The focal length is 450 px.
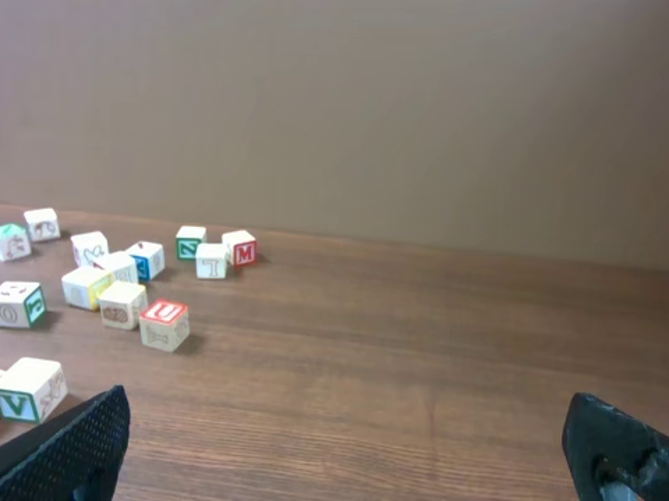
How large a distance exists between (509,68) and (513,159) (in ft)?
0.367

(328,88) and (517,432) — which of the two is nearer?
(517,432)

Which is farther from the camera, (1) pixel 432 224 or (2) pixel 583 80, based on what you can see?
(1) pixel 432 224

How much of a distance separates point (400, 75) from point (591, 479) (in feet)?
1.721

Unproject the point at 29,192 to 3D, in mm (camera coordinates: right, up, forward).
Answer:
(-431, 82, 648)

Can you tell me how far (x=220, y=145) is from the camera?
596 mm

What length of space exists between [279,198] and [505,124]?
0.308 m

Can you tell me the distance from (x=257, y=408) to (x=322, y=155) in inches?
13.86

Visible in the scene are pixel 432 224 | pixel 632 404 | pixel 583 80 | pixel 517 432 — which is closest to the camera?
pixel 517 432

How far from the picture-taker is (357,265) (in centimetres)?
56.7

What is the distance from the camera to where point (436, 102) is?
0.551 meters

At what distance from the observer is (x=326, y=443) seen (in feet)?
1.040

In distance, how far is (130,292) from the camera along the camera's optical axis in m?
0.414

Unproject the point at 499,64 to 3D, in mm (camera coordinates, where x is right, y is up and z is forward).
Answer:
(196, 220, 527)

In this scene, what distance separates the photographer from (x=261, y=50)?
0.541 m

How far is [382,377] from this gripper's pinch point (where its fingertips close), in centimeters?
29.9

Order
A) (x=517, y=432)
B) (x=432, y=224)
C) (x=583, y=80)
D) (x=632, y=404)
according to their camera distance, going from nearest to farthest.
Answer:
(x=517, y=432) → (x=632, y=404) → (x=583, y=80) → (x=432, y=224)

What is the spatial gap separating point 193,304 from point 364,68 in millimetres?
336

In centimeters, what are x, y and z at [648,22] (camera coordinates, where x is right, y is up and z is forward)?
(35.5, 25.7, 49.4)

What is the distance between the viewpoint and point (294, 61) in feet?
1.783

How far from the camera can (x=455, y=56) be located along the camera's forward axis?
1.729 feet

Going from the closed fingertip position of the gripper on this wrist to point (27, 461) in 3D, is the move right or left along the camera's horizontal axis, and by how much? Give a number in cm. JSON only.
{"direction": "left", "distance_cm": 4.7}

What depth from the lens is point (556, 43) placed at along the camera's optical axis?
1.678 feet

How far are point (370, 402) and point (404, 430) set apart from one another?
36 mm

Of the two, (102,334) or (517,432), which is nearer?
(517,432)

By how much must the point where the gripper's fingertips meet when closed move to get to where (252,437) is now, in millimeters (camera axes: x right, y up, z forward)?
(-59, -96, 222)

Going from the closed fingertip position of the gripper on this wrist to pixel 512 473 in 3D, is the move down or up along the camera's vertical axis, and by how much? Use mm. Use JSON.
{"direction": "down", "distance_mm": 118}
